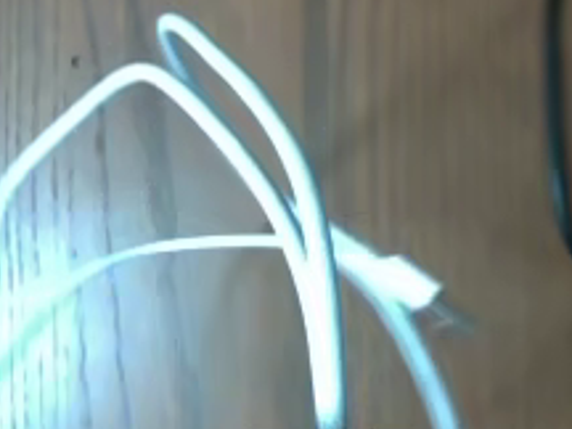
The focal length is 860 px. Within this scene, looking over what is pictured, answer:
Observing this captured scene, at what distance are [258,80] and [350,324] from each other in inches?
3.68

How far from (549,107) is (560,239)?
0.157ft

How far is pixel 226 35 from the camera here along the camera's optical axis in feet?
1.022

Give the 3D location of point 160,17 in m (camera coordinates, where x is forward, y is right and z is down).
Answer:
(0.313, -0.045, -0.072)

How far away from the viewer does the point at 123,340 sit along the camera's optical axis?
12.35 inches

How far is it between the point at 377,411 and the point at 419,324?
0.034 m

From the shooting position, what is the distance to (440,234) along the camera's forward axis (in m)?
0.307

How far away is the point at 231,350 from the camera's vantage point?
0.311m

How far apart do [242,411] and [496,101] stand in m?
0.144

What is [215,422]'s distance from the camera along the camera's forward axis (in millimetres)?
312

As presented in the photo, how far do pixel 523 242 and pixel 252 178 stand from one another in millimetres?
99

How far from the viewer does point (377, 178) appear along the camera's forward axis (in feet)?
1.011

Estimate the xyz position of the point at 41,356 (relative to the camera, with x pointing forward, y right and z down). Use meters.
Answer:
(0.315, -0.087, 0.051)

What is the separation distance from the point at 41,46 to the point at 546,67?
18.4 cm

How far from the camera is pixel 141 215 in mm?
313

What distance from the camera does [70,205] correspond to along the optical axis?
315mm

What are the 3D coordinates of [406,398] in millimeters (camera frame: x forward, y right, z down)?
(307, 43, 65)

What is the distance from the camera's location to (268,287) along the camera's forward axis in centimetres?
31.1
